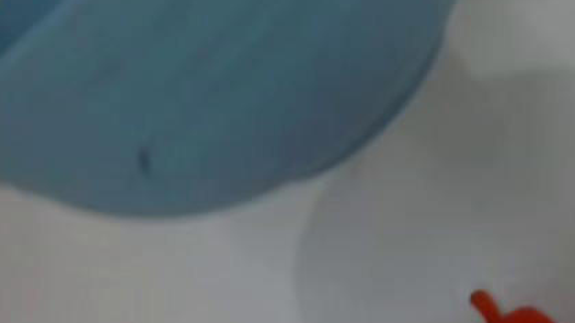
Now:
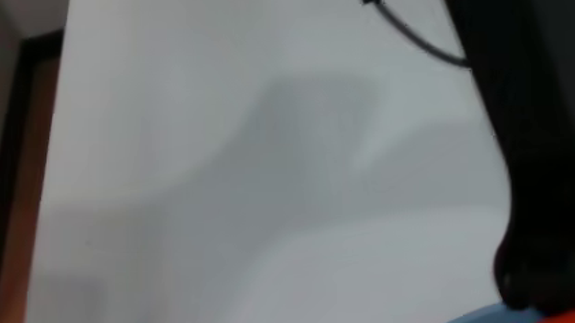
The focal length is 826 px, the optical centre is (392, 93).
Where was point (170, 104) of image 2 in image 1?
out of view
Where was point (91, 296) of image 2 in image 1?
out of view
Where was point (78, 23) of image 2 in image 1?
out of view
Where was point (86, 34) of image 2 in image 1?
out of view
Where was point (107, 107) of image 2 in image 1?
out of view
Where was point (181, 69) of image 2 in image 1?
out of view
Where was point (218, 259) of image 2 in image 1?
out of view
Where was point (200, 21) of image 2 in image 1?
out of view
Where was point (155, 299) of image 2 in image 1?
out of view
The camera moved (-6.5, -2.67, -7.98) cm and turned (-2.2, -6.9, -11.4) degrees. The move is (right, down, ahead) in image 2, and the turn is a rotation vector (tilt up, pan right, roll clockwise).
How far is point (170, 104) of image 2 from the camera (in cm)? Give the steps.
Match in image 1: out of view, so can't triangulate
Depth ~ 50.4 cm
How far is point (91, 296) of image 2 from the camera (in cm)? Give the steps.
Match in image 1: out of view, so can't triangulate
Depth ~ 40.5 cm
